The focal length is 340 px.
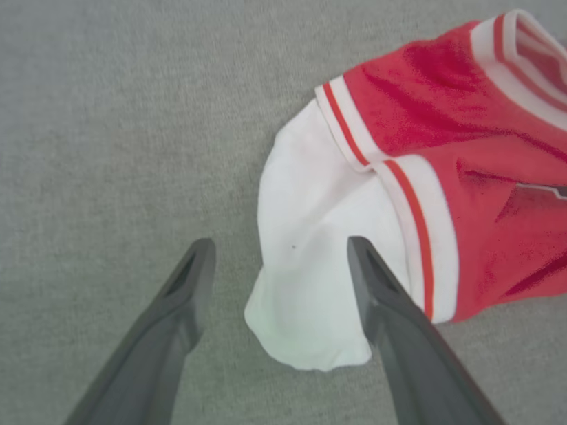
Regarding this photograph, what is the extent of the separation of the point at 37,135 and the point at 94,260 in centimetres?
7.5

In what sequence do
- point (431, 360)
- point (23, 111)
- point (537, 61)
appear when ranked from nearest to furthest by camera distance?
point (431, 360), point (537, 61), point (23, 111)

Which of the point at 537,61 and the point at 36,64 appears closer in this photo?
the point at 537,61

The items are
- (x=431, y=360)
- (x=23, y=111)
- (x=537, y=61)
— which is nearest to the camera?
(x=431, y=360)

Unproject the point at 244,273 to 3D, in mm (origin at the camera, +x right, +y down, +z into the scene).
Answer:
(-18, 29, 163)

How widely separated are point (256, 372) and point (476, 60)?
0.171 metres

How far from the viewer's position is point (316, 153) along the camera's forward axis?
0.535 ft

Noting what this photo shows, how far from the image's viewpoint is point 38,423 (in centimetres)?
14.5

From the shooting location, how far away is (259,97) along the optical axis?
18.6 cm

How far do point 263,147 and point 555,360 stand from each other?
184 mm

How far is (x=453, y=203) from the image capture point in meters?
0.140

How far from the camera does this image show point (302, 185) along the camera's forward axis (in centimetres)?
15.6

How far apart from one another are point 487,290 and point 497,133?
0.071 meters

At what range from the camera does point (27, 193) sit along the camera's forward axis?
0.543 ft

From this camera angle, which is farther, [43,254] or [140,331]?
[43,254]

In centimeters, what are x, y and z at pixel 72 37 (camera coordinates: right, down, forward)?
(-12.3, -10.2, 18.9)

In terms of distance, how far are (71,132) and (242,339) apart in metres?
0.137

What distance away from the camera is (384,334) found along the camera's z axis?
0.076m

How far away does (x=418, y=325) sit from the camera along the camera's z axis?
0.072 m

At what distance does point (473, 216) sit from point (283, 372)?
0.107 m

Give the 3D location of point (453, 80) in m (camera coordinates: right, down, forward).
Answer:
(0.079, -0.062, 0.153)

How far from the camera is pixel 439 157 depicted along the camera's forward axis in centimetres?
14.5
